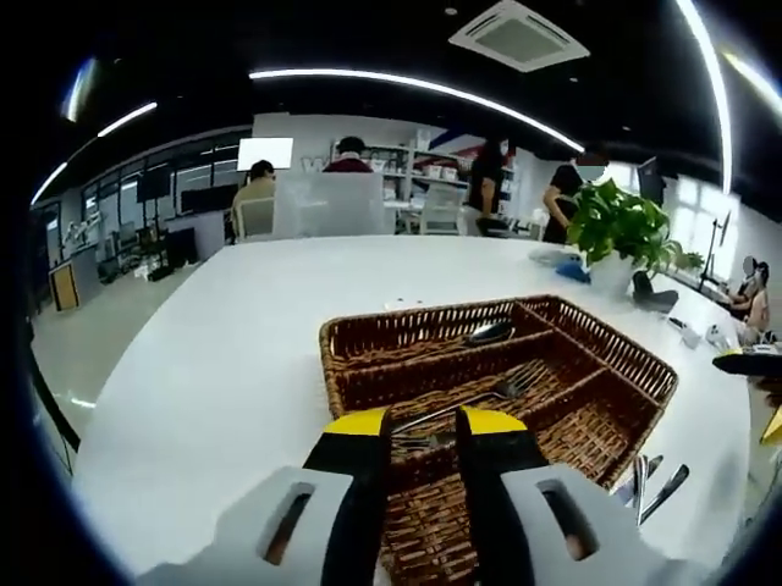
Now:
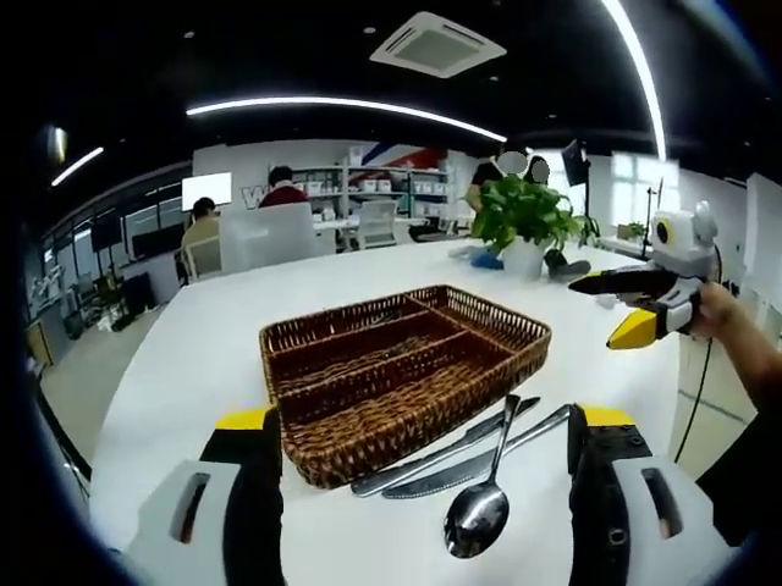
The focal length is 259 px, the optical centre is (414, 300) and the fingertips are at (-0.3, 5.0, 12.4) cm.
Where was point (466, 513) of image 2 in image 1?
out of view
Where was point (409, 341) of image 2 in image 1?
[522, 367]
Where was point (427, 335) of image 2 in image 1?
[540, 360]
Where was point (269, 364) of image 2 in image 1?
[335, 378]
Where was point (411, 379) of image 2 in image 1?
[542, 427]
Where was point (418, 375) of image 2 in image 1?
[550, 423]
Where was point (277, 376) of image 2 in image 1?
[347, 401]
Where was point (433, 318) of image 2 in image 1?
[556, 340]
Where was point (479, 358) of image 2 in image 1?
[604, 400]
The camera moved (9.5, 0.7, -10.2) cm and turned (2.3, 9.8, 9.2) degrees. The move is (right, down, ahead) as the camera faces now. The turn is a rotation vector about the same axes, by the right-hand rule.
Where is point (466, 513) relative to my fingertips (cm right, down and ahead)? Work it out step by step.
Same point in image 1: out of view, so can't triangulate
Depth ~ 13.8 cm
Right of the camera ~ 3.8 cm
Down from the camera ~ 15.6 cm
From the fingertips = (right, down, depth) - fingertips = (3.8, 15.6, 13.8) - (-0.3, 5.0, 12.4) = (4.1, 10.6, 1.4) cm
Between the fingers? no
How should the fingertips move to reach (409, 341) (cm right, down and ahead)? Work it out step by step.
Same point in image 1: (522, 367)
Lens distortion: too large to triangulate
Depth ~ 38.0 cm
Right of the camera = (x - centre x) * depth / focal length = (409 - 414) * 38.0 / 259 = -0.7 cm
Down from the camera = (y - centre y) * depth / focal length = (341 - 300) * 38.0 / 259 = 6.0 cm
From the fingertips = (right, down, depth) - fingertips = (-0.7, 6.0, 38.0) - (-0.3, 5.0, 12.4) = (-0.4, 1.0, 25.6) cm
Between the fingers? no
